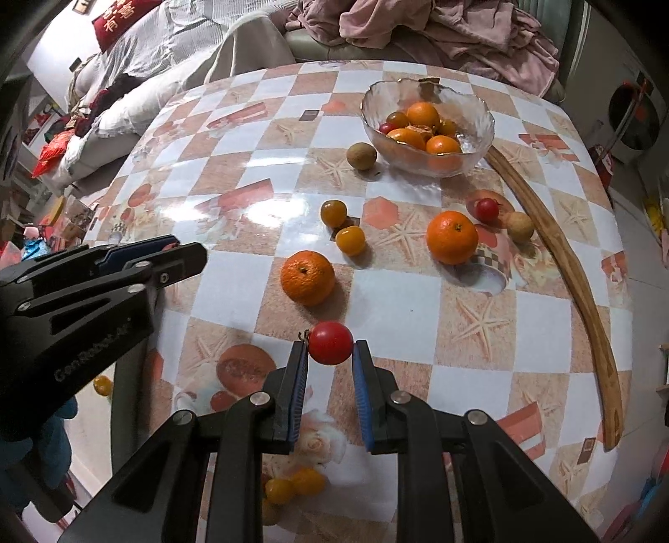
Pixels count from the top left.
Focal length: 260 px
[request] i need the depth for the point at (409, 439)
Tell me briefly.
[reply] Looking through the camera, the point at (409, 439) is about 59 mm away.
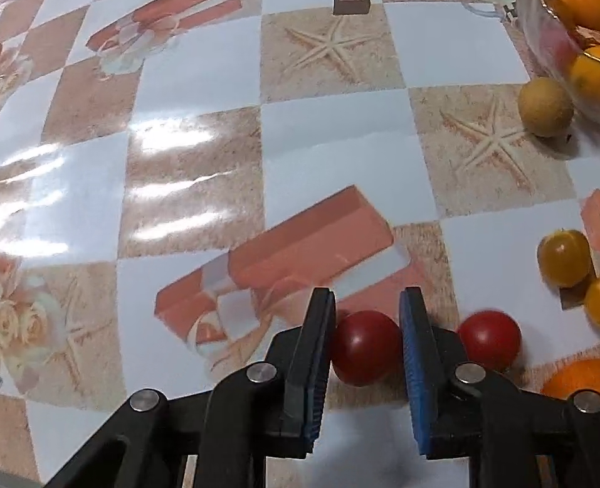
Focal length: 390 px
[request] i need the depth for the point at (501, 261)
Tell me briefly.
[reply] Looking through the camera, the point at (501, 261) is about 132 mm away.
